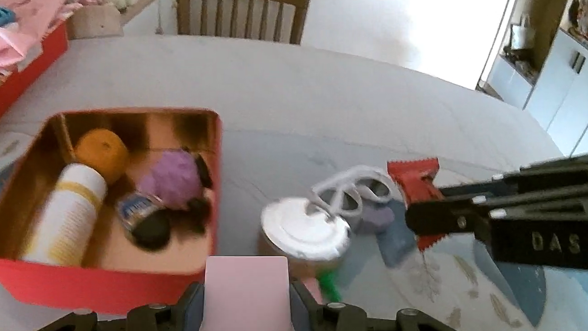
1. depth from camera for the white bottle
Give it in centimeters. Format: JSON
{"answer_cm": 23.1}
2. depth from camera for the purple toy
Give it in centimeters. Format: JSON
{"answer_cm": 26.9}
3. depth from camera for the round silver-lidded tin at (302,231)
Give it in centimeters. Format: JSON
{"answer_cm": 26.7}
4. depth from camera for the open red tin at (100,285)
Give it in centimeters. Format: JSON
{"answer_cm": 20.3}
